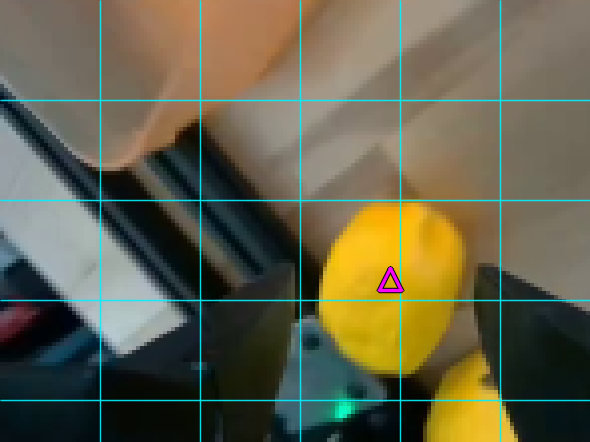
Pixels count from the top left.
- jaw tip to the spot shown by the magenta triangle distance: 0.03 meters
